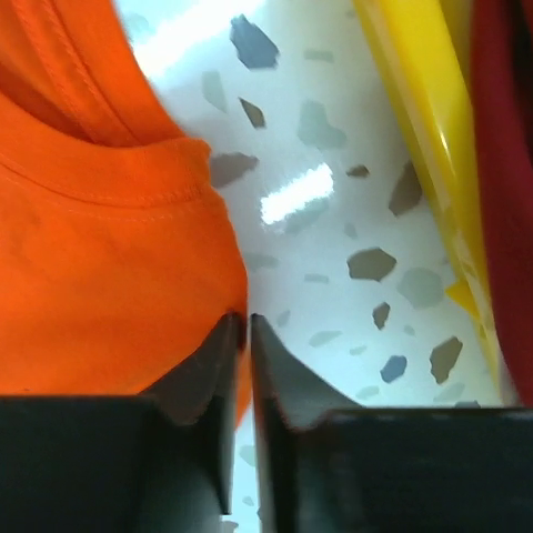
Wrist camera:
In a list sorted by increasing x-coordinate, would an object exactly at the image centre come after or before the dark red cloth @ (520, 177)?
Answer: before
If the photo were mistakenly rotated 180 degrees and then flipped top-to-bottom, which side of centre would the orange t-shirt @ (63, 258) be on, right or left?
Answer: right
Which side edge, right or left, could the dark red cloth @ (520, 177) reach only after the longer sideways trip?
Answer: left
